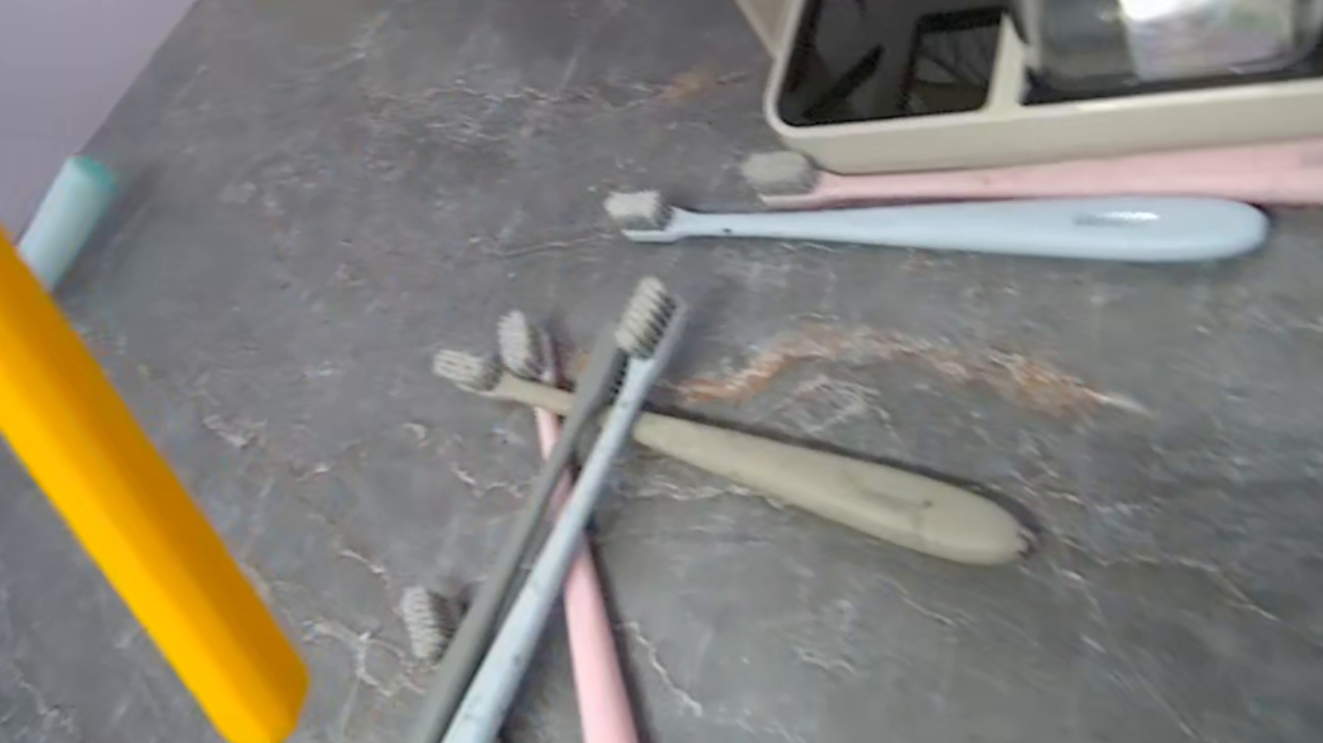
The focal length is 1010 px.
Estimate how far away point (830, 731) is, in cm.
22.5
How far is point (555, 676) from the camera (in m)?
0.267
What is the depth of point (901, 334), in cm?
26.3
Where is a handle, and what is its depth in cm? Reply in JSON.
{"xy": [1119, 228], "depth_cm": 23.8}
